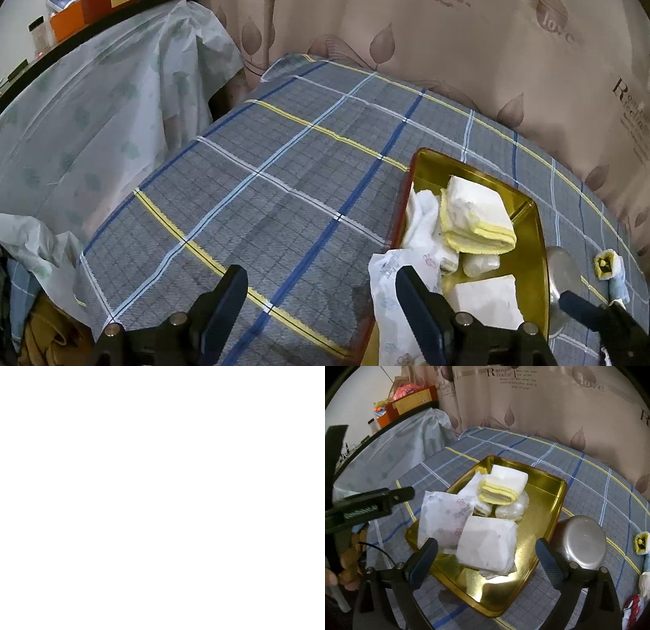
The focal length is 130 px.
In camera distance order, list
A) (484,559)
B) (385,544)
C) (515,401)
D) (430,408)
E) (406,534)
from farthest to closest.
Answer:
(430,408) > (515,401) > (385,544) > (406,534) > (484,559)

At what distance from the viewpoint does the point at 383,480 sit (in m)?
0.58

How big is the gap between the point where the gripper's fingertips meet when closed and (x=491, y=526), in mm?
32

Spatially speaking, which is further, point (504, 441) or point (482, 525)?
point (504, 441)

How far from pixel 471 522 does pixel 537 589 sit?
13.8 cm

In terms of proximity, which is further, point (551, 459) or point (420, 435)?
point (420, 435)

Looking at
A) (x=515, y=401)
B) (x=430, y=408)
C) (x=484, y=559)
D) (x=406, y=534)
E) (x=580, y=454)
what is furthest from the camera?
(x=430, y=408)

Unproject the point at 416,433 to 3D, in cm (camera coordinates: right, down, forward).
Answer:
(-44.3, -44.1, 60.3)

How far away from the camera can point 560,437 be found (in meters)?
0.32

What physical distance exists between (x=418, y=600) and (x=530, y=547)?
202mm

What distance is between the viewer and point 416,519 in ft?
0.76

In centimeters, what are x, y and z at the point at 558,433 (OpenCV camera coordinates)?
(23.4, -23.0, 31.4)

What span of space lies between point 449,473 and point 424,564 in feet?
0.90

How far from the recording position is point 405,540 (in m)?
0.20

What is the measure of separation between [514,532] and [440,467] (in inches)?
11.50

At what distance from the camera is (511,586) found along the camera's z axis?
0.473 ft

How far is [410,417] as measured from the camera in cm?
52.4

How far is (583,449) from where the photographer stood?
0.28 m

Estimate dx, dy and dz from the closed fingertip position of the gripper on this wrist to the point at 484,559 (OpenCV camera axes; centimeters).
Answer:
(-0.4, 2.7, 0.4)

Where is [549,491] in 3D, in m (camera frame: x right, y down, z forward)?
(0.126, -0.023, 0.227)

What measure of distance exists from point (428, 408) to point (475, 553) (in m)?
0.88

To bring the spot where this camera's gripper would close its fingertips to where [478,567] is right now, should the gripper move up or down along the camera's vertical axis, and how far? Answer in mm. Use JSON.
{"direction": "down", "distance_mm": 37}

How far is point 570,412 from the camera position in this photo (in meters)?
0.23

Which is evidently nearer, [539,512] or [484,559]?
[484,559]

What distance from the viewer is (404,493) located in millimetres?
132

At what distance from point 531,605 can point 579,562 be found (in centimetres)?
8.7

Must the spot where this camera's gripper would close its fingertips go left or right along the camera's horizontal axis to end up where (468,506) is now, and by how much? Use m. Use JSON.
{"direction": "left", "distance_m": 0.031}
